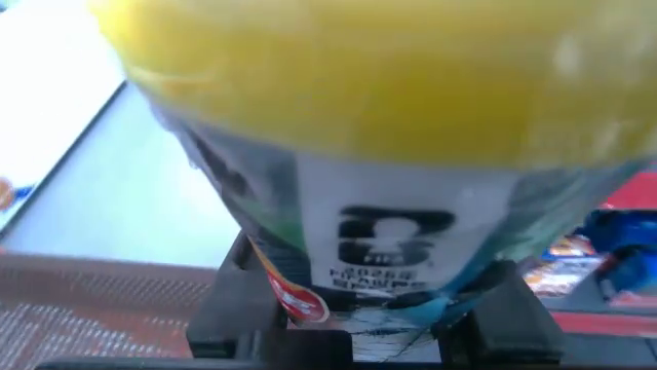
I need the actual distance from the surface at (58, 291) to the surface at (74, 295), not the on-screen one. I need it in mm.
21 mm
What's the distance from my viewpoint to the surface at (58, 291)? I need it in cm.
41.9 cm
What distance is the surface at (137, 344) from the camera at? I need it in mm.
405 mm
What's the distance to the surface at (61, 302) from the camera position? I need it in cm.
43.0 cm
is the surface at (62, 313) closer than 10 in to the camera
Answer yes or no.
no
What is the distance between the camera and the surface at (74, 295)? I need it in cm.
41.8 cm
